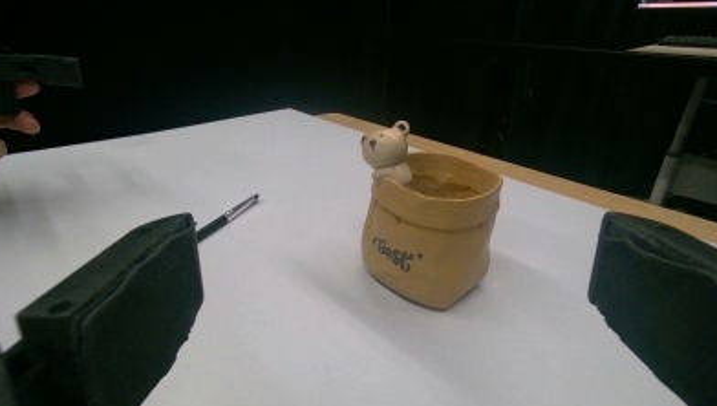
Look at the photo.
lens-to-pot at (432,249) distance: 229 mm
lens-to-surface at (342,218) distance: 354 mm
lens-to-surface at (591,390) distance: 196 mm
lens-to-surface at (213,227) distance: 330 mm
